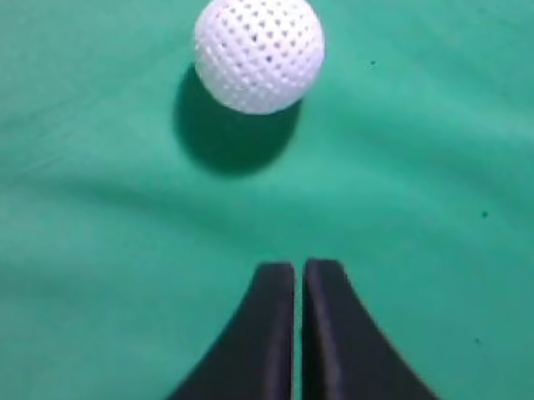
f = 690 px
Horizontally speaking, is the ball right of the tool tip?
no

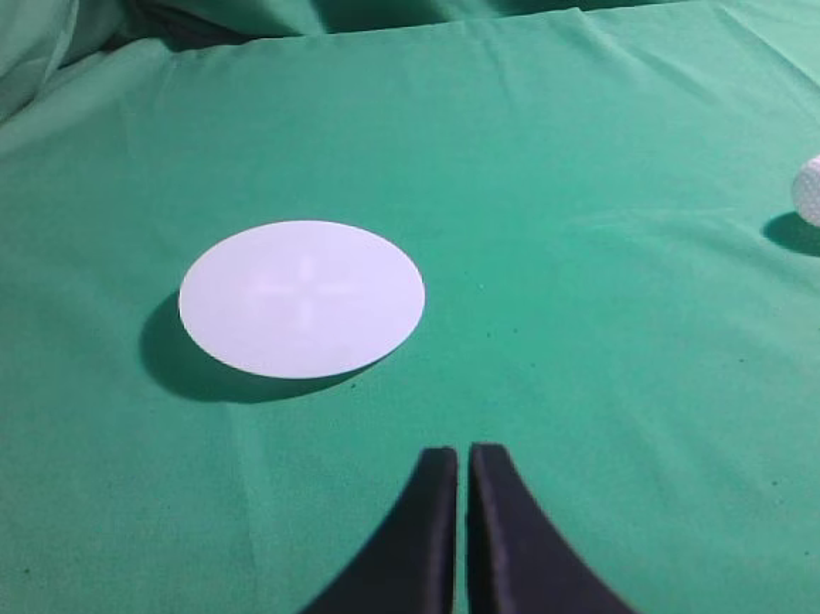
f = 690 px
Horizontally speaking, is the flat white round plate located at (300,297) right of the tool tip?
no

